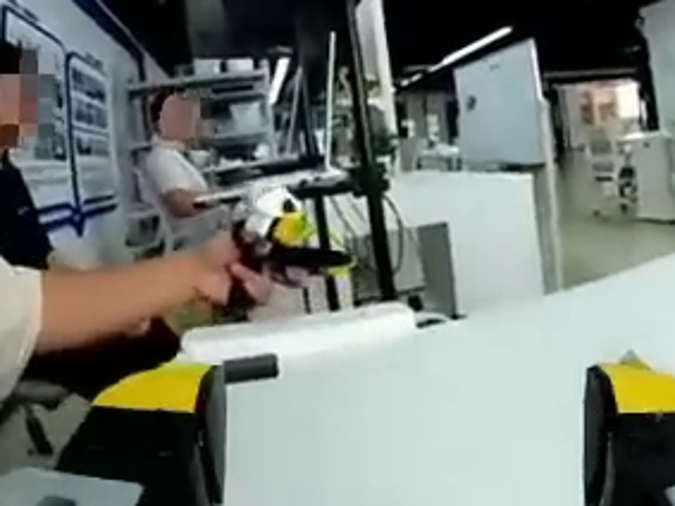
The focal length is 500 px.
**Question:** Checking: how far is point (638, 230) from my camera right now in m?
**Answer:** 3.60m

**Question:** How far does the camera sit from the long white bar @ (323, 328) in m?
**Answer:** 0.48m

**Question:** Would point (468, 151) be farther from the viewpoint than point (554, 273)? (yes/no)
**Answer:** yes

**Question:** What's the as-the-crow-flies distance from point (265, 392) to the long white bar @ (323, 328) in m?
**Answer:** 0.11m

